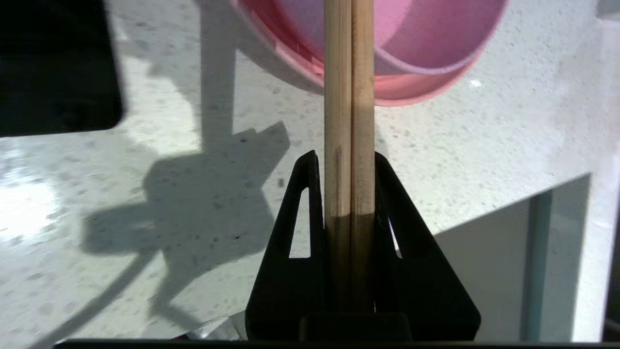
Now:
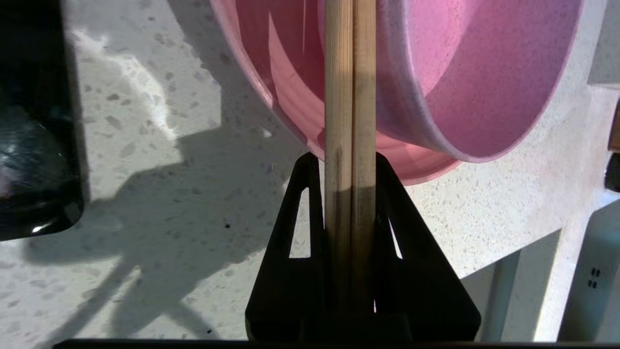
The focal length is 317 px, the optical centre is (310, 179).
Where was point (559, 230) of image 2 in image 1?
[587, 176]
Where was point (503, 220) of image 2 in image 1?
[519, 158]
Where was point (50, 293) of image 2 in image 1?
[105, 187]
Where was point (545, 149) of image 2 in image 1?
[556, 85]
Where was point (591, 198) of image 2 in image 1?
out of view
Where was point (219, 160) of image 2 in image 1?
[230, 81]
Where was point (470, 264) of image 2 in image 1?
[489, 201]
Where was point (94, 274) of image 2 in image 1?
[137, 175]
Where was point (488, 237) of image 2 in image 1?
[505, 174]
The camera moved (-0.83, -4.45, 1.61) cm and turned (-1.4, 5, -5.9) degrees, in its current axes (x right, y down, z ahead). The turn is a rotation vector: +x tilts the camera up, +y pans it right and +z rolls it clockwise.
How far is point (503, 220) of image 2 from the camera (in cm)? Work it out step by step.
Match in image 1: (519, 158)
Lens distortion: small
With the camera's turn undone = (519, 158) rotated by (1.4, -5, 5.9) degrees = (483, 171)
Shift in y = 171 − 220 = -49 px
Pixels from centre = 171 − 179 = -8 px
Depth = (focal length × move down − pixels from centre × move ahead) / shift = (317 × (-4.45) − (-8) × 1.61) / (-49) = (-1410.65 − (-12.88)) / (-49) = -1397.77 / (-49) = 28.5 cm
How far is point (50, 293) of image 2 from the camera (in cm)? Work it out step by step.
Match in image 1: (105, 187)
Lens distortion: small
With the camera's turn undone = (105, 187) rotated by (1.4, -5, 5.9) degrees = (64, 156)
Shift in y = 156 − 293 = -137 px
Pixels from centre = 156 − 179 = -23 px
Depth = (focal length × move down − pixels from centre × move ahead) / shift = (317 × (-4.45) − (-23) × 1.61) / (-137) = (-1410.65 − (-37.03)) / (-137) = -1373.62 / (-137) = 10.0 cm
